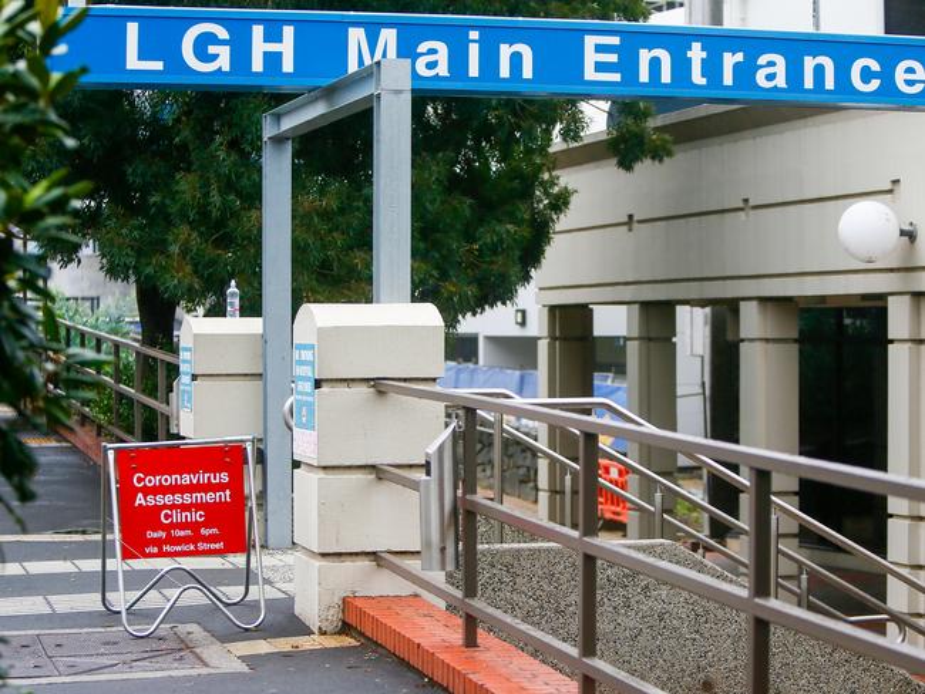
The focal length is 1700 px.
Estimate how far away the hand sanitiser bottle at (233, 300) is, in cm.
1266.4
